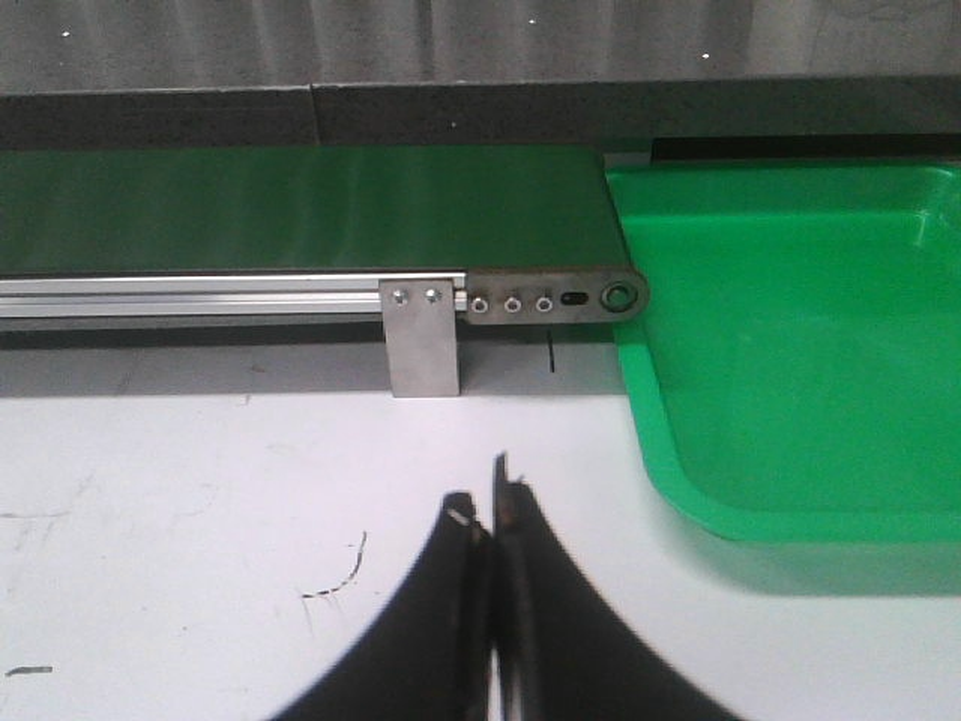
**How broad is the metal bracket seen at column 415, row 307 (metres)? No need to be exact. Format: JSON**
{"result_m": 0.03}

